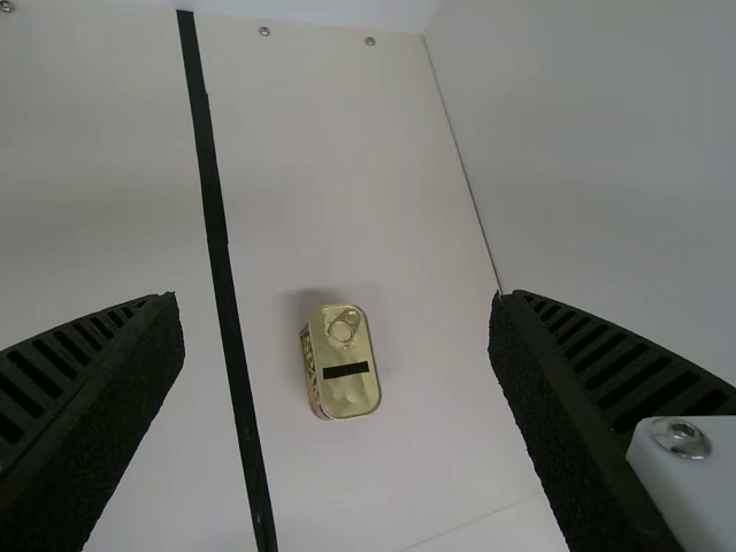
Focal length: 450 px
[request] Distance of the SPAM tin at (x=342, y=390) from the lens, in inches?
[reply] 15.4 inches
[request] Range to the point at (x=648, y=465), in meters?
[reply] 0.060 meters
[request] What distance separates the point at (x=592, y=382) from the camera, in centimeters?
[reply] 8.0 centimeters
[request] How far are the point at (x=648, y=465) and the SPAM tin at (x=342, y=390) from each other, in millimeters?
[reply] 344 millimeters
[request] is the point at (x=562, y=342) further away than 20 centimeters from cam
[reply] no
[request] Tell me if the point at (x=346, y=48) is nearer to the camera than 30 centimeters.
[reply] no
